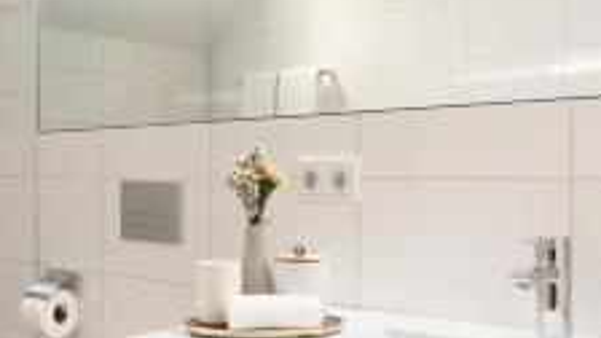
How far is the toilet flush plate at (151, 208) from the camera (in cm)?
185.8
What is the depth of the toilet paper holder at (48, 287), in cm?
201.4
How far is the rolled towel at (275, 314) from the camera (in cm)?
130.6
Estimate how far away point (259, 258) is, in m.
1.488
